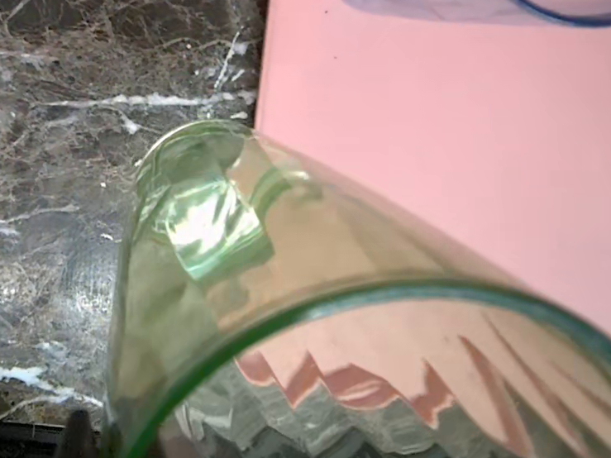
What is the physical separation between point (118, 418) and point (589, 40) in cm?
33.9

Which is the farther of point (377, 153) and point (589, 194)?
point (589, 194)

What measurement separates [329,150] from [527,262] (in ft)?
0.420

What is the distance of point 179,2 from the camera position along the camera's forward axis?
0.284 meters

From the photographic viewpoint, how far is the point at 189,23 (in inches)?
11.38

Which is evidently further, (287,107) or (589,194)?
(589,194)

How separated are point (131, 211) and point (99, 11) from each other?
0.347 feet

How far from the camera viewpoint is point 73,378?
0.323 meters

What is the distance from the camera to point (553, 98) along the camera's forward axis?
14.17 inches

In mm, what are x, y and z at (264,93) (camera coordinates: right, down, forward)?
(-21, -68, 308)

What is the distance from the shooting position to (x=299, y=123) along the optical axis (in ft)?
1.049

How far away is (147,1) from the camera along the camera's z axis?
10.97 inches

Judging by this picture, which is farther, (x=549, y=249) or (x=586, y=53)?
(x=549, y=249)

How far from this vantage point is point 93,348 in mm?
322

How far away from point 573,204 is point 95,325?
275 mm

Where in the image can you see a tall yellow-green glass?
(406,415)

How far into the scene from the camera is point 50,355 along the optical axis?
1.035 feet

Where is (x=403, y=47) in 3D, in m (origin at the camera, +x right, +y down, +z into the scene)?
(0.050, -0.093, 0.326)
